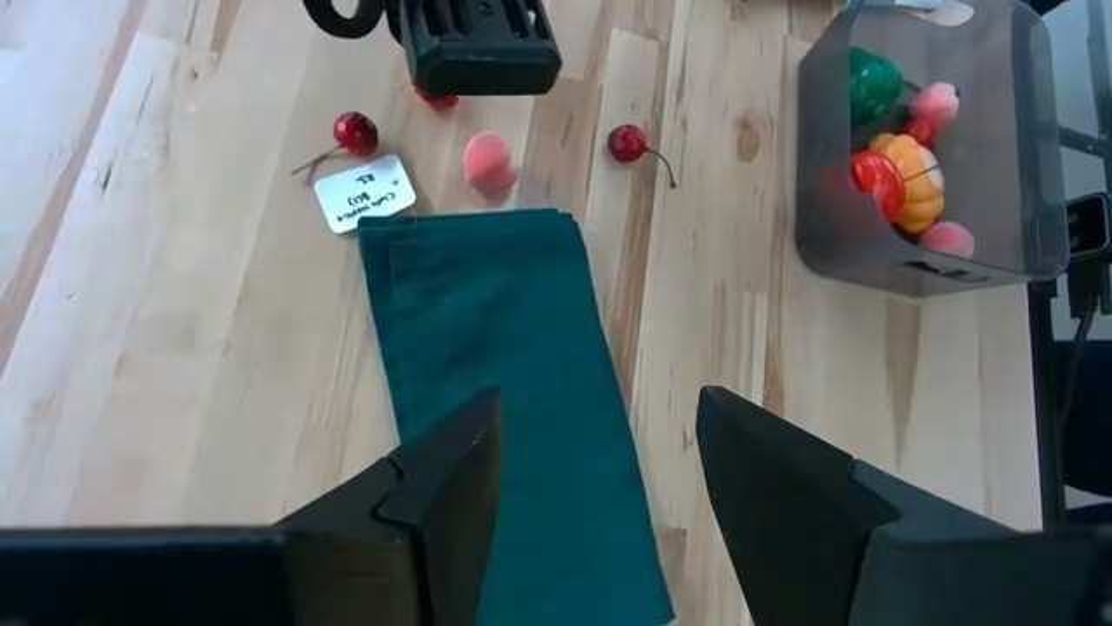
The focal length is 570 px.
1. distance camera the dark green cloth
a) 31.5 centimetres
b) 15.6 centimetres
a) 31.5 centimetres
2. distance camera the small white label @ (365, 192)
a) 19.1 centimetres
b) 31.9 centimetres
b) 31.9 centimetres
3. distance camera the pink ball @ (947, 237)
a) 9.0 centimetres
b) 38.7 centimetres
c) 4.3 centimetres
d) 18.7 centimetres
b) 38.7 centimetres
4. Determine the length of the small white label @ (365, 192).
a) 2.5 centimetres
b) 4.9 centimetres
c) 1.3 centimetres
b) 4.9 centimetres
